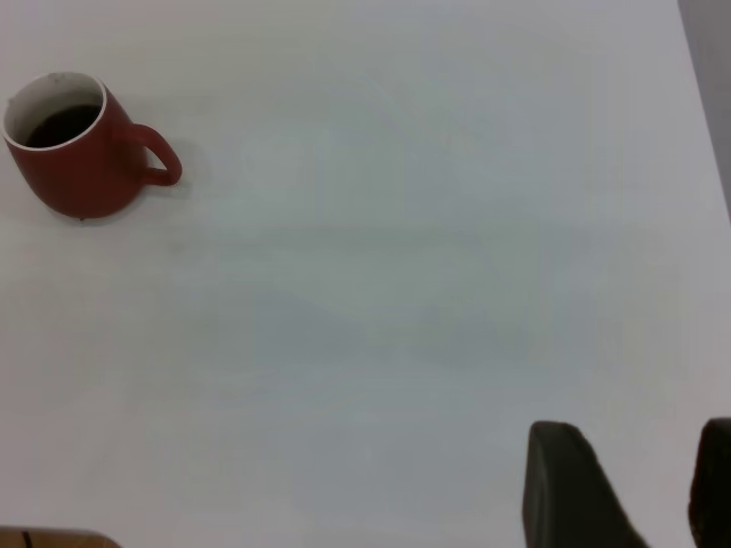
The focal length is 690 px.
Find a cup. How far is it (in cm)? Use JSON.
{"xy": [69, 172], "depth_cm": 51.0}
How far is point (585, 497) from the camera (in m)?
0.096
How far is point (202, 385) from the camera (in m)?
0.497
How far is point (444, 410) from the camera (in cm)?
48.3
